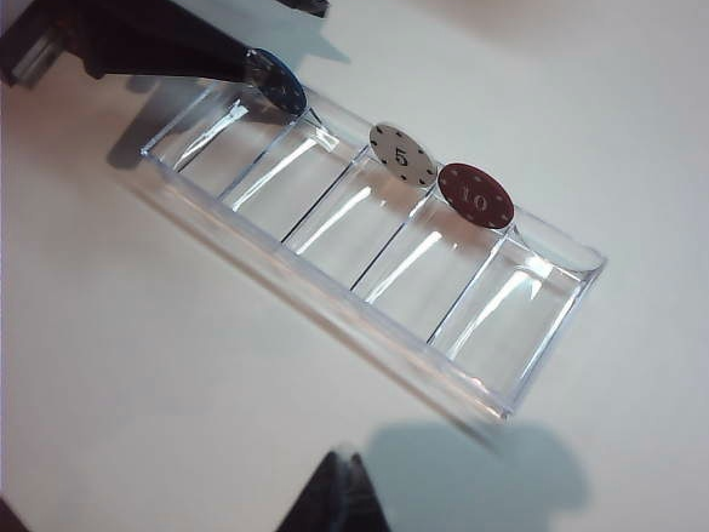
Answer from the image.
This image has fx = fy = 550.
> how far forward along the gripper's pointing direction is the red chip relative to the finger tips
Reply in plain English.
Ignoring sideways offset, the red chip is ahead of the fingertips along the tool axis by 15.8 cm.
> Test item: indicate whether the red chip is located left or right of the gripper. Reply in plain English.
Horizontally, the red chip is offset from the gripper to the right.
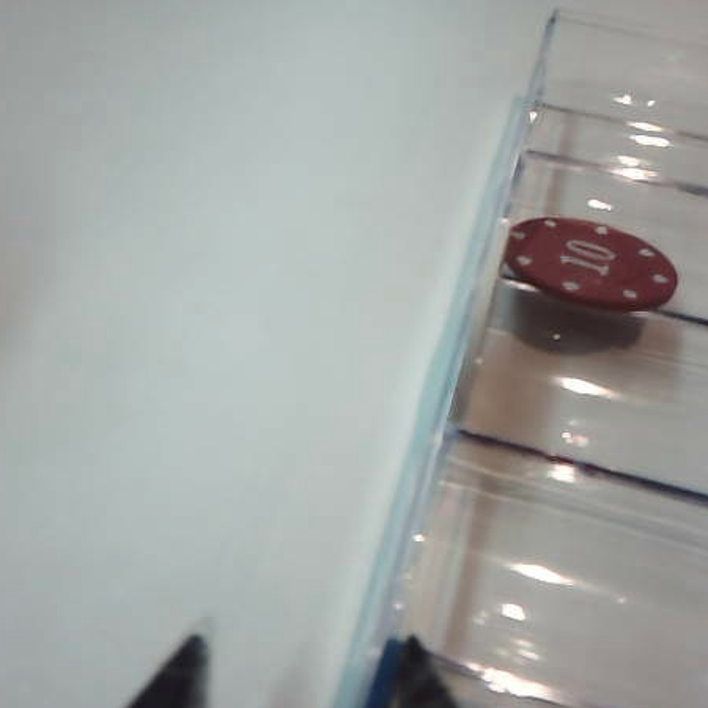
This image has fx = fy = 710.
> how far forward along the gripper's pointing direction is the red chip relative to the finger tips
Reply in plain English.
Ignoring sideways offset, the red chip is ahead of the fingertips along the tool axis by 8.5 cm.
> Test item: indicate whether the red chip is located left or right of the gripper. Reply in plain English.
Horizontally, the red chip is offset from the gripper to the right.
